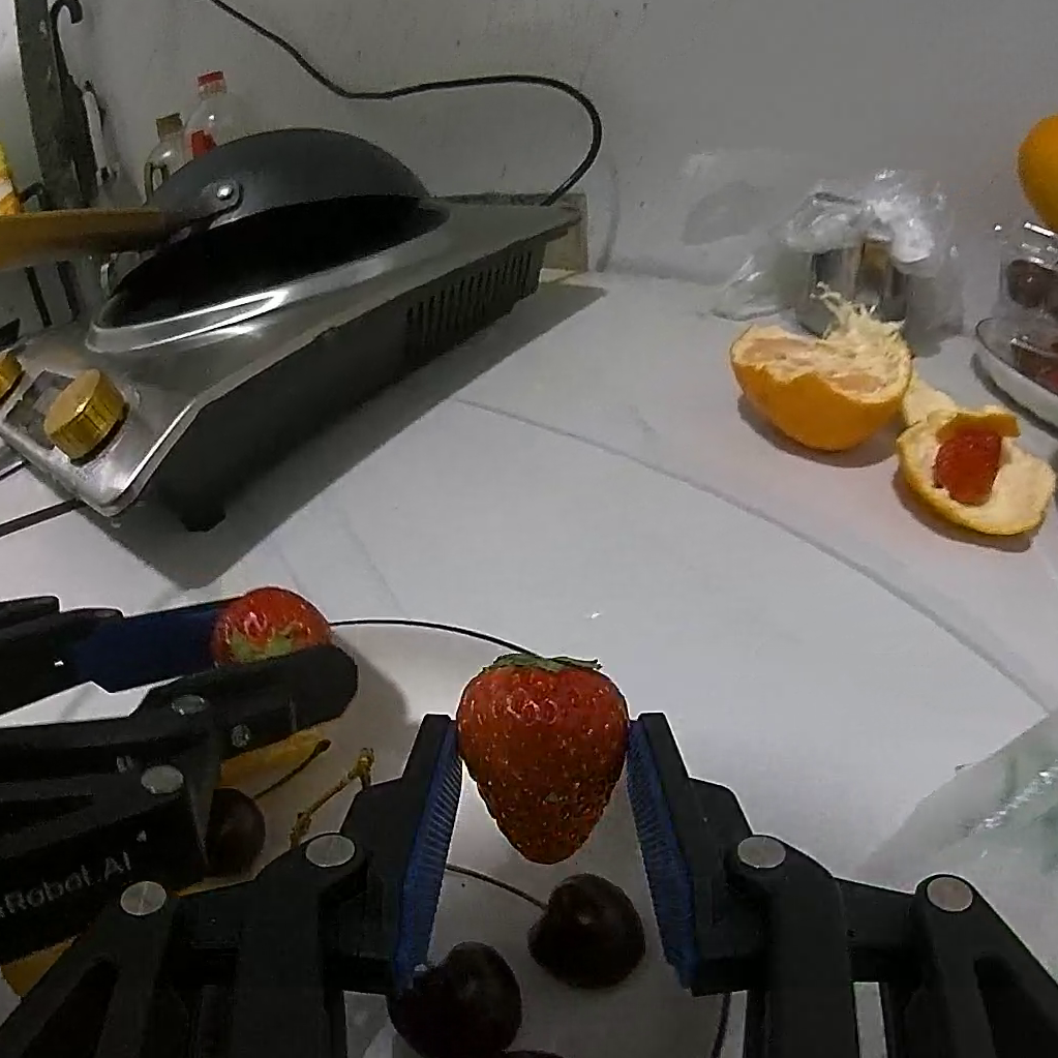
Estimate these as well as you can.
Q1. A hand reaching in from which edge of the photo is more likely to knock the orange at column 829, row 393, left or right?
A1. right

Q2. For the orange at column 829, row 393 to have a smaller x coordinate than the red strawberry at column 542, row 725, which way must the x-axis increase across the image: left or right?
A2. left

Q3. Which of the orange at column 829, row 393 or the red strawberry at column 542, row 725 would a wiper moving upward from the image's bottom border reach sooner?
A3. the red strawberry

